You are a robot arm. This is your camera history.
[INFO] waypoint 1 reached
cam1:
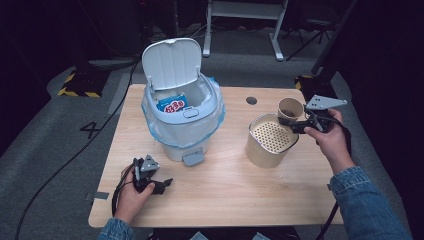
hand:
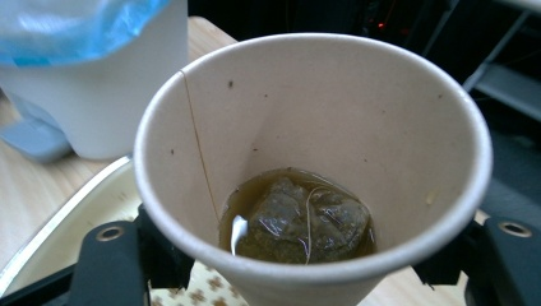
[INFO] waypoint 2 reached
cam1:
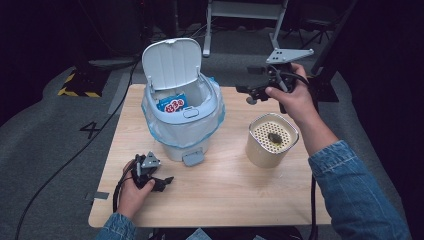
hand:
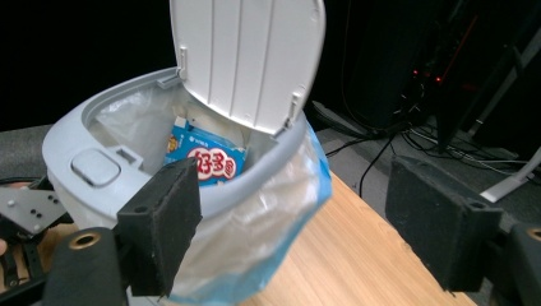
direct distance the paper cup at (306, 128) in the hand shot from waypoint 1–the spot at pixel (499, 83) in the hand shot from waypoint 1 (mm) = 1880
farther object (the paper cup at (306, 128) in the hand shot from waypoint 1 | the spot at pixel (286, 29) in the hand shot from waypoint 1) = spot at pixel (286, 29) in the hand shot from waypoint 1
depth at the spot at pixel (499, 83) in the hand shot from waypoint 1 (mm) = 1499
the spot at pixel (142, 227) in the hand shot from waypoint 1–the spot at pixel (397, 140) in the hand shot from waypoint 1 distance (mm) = 82
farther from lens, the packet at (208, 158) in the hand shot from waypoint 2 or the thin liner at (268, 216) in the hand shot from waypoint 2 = packet
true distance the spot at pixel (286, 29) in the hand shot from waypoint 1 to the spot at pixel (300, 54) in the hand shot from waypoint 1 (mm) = 1624
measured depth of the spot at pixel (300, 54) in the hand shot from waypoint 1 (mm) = 96
